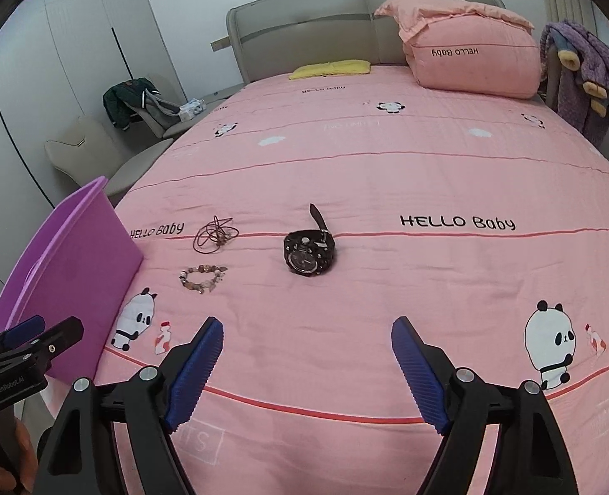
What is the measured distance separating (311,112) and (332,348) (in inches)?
30.33

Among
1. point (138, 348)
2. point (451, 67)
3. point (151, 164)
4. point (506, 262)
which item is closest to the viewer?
point (506, 262)

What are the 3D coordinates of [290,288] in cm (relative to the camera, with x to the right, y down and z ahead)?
(-1.8, 5.1, 32.1)

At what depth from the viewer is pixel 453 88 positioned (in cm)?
78.3

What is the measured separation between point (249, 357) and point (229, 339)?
3.8cm

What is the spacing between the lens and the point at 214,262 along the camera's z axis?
383 mm

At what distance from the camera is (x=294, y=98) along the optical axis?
37.91 inches

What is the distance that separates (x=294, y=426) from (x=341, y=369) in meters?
0.075

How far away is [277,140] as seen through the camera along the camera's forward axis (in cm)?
66.4

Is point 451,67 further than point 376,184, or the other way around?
point 451,67

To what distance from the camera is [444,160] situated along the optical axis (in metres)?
0.450

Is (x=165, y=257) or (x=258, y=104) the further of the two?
(x=258, y=104)

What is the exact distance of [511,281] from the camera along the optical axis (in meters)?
0.247

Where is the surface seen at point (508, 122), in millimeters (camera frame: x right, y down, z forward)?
(656, -416, 558)

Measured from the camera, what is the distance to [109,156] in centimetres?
106.5

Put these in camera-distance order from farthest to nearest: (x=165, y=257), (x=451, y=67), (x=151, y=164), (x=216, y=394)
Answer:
(x=151, y=164) → (x=451, y=67) → (x=165, y=257) → (x=216, y=394)

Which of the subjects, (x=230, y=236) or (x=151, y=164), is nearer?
(x=230, y=236)

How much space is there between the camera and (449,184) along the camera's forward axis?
395 millimetres

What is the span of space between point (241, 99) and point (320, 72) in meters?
0.478

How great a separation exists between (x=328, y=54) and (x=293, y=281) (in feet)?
5.218

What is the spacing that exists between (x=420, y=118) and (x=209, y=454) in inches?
33.34

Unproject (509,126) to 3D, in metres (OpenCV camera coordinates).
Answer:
(0.634, -0.389, 0.540)

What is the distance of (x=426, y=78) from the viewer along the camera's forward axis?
0.805 m
